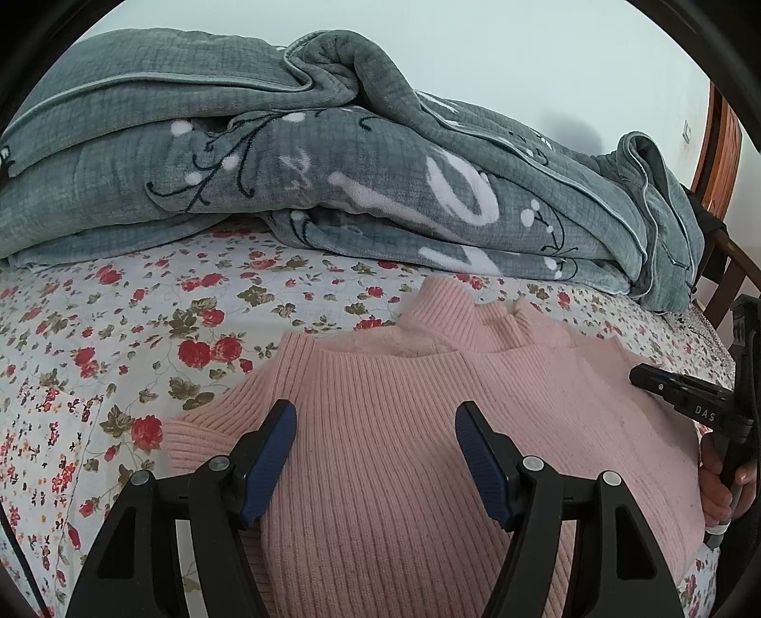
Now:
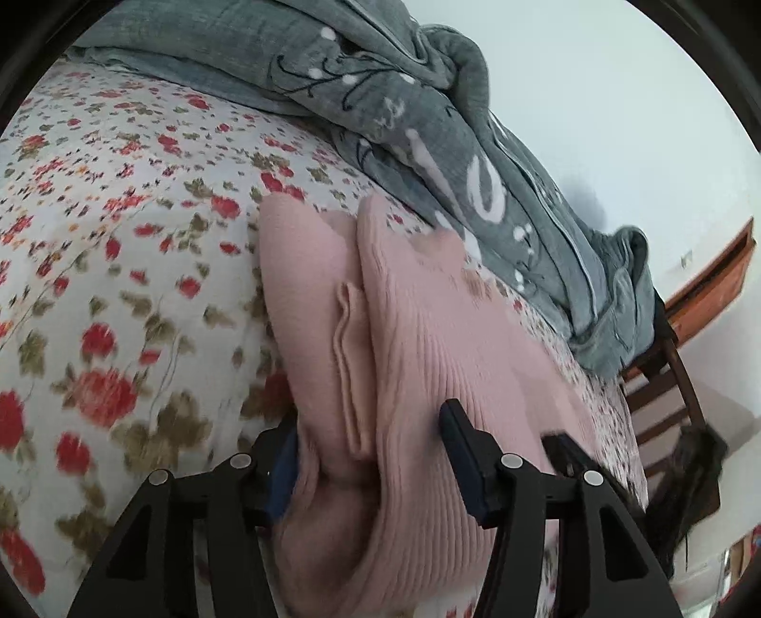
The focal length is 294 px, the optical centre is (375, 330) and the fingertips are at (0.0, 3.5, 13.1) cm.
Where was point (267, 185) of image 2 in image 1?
[189, 360]
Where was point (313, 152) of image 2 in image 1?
[246, 263]
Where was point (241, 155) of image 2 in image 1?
[159, 327]
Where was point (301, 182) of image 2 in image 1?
[234, 323]
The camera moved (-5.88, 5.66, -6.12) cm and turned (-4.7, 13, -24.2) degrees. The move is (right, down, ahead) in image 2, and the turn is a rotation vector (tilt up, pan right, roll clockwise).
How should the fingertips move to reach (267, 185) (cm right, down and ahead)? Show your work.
Match in image 1: (189, 360)
Lens distortion: too large to triangulate
Depth ≈ 18.1 cm
Right of the camera ≈ -7.7 cm
Down from the camera ≈ -10.4 cm
From the fingertips = (right, down, depth) − fingertips = (-7.7, -10.4, 18.1) − (0.0, 3.5, 13.1) = (-7.7, -13.9, 5.0) cm
If I closed now, would that point be between the fingertips? no
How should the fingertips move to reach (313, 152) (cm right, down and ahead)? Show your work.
Match in image 1: (246, 263)
Lens distortion: noticeable, but triangulation still works here
With the camera's turn undone = (246, 263) rotated by (4.7, -13, 24.2) degrees = (206, 157)
Disparity in x = 206 − 313 = -107 px
Pixels from centre = 206 − 375 = -169 px
Depth = (focal length × move right − pixels from centre × move ahead) ÷ disparity = (294 × (-5.88) − (-169) × (-6.12)) ÷ (-107) = (-1728.72 − 1034.28) ÷ (-107) = -2763 ÷ (-107) = 25.8 cm
Right of the camera ≈ -6.4 cm
Down from the camera ≈ -18.4 cm
From the fingertips = (right, down, depth) − fingertips = (-6.4, -18.4, 25.8) − (0.0, 3.5, 13.1) = (-6.4, -21.9, 12.7) cm
If I closed now, would that point be between the fingertips? no
